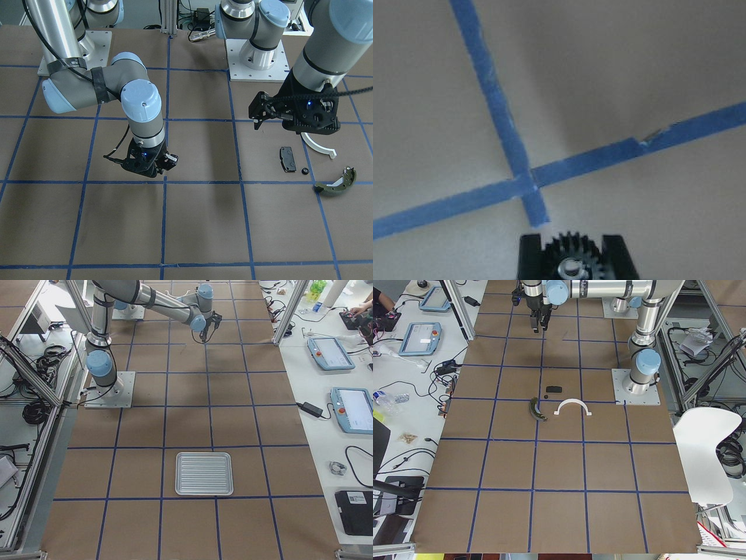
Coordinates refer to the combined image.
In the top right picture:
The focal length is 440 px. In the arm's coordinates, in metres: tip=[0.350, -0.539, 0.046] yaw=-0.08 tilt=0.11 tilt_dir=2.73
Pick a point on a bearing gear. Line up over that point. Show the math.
Bearing gear: at (570, 275)
Spot straight below the gripper: (572, 265)
Gap right in the image ≈ -0.001 m
Gap up in the image ≈ -0.001 m
Image right, in the arm's axes = (cos(yaw), sin(yaw)) = (cos(-0.08), sin(-0.08)) = (0.997, -0.080)
Image up, in the arm's axes = (-sin(yaw), cos(yaw)) = (0.080, 0.997)
Move = gap right × image right + gap up × image up = -0.001 × (0.997, -0.080) + (-0.001) × (0.080, 0.997) = (-0.001, -0.001) m
New position = tip + move = (0.350, -0.539) + (-0.001, -0.001) = (0.349, -0.540) m
Length of the move = √((-0.001)² + (-0.001)²) = 0.001 m
Lined up before moving (within 0.02 m)? 0.001 < 0.02, so yes
